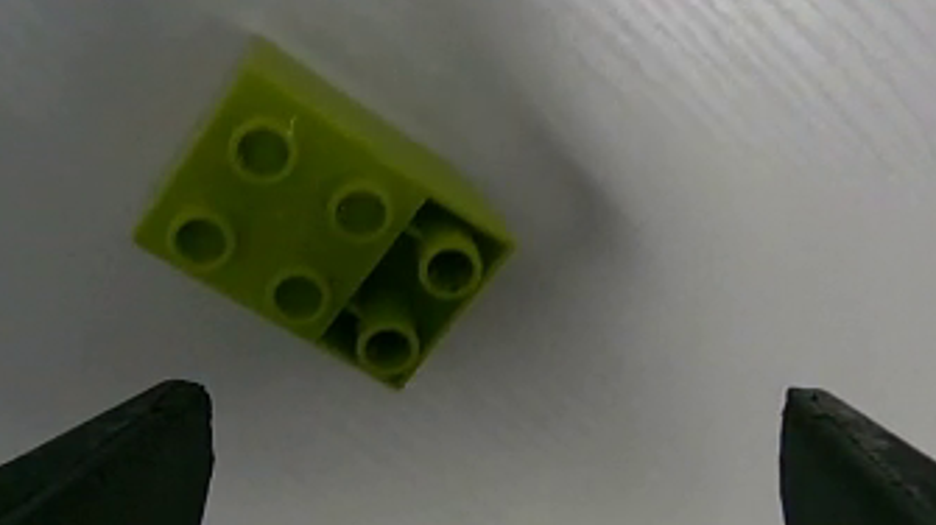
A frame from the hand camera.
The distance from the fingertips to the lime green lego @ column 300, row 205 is 4.0 cm.
